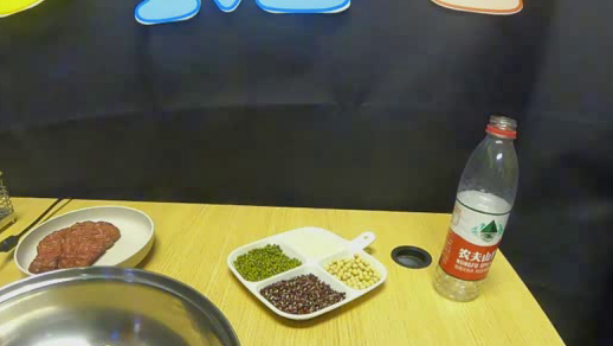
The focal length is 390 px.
1. Say the depth of the steel pot located at (71, 338).
271 millimeters.
2. Is it the case that the spot at pixel (350, 123) is closer to the camera than the spot at pixel (406, 258)?
No.
3. Depth reading at the spot at pixel (329, 314)?
381 millimeters.
4. Is the spot at pixel (317, 2) set back farther from the camera than the spot at pixel (388, 286)?
Yes.
5. Can you tell how far the spot at pixel (483, 177) is from the camera?
365 millimeters.
